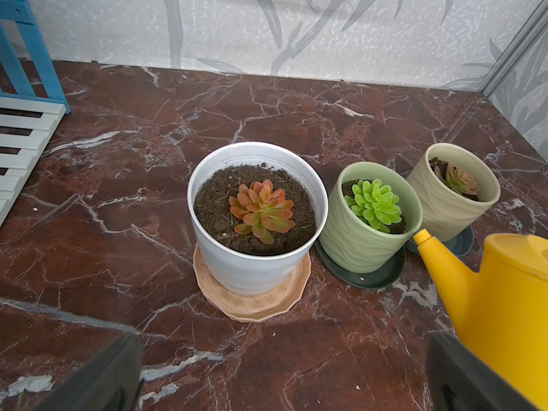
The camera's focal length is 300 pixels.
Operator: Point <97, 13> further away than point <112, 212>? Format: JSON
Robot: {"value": true}
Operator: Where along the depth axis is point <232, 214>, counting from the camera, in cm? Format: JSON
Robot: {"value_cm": 27.9}
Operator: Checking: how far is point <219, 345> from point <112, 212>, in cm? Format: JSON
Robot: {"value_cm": 19.7}
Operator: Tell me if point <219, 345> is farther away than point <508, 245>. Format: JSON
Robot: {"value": true}
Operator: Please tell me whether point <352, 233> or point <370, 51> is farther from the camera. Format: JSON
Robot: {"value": "point <370, 51>"}
